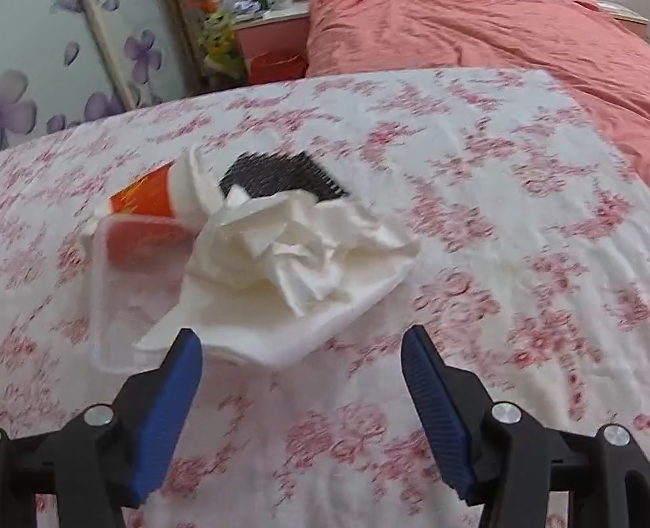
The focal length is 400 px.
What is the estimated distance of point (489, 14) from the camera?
1.34 m

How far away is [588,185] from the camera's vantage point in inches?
8.85

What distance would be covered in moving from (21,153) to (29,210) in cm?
19.6

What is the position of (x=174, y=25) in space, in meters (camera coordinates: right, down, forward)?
(-0.869, -1.389, 1.933)

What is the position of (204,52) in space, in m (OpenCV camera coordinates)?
(-0.683, -1.213, 2.008)

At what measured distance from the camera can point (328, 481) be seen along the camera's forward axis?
0.14 meters

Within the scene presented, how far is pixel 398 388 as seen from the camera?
0.16 m

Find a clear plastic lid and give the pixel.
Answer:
(129, 297)

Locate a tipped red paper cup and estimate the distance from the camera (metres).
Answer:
[145, 199], 0.203 metres

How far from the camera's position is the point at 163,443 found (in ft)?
0.25

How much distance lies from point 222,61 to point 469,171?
219.2cm

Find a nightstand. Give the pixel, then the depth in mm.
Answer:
(273, 35), 1761 mm

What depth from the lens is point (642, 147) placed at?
0.62m

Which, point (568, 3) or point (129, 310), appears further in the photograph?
point (568, 3)

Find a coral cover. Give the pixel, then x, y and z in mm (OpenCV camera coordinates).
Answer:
[535,74], at (221, -191, 343)

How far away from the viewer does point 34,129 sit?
40.62 inches

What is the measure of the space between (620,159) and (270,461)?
0.30 m

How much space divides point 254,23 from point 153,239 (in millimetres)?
1925

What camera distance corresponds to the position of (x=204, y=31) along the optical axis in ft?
6.20

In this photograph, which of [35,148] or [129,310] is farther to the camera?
[35,148]

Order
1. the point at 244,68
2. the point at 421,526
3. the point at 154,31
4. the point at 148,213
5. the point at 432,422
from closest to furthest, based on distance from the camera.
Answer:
the point at 432,422
the point at 421,526
the point at 148,213
the point at 154,31
the point at 244,68
